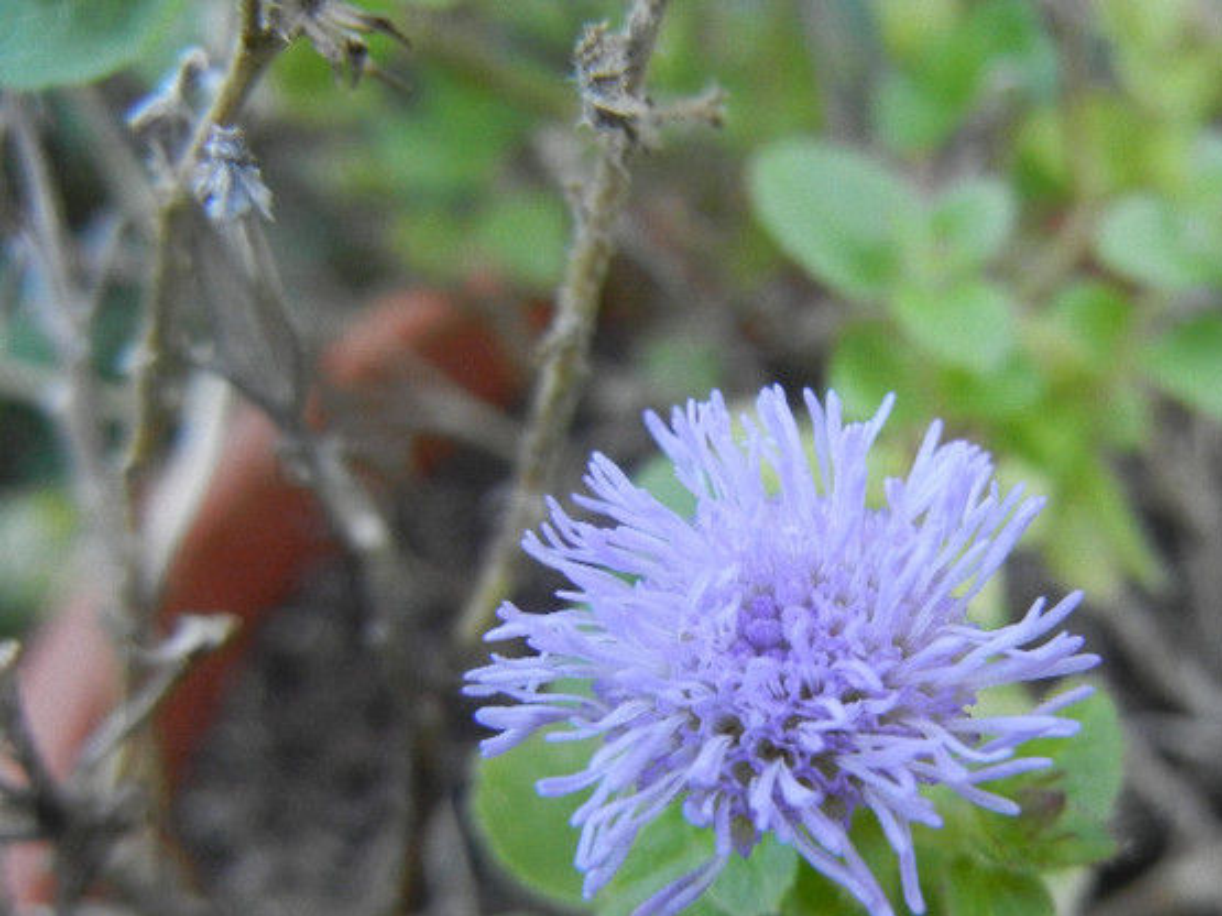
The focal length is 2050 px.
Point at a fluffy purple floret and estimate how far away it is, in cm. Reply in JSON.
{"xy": [780, 648], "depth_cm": 9.0}
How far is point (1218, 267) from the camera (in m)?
0.145
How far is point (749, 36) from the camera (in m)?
0.189
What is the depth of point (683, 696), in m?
0.089
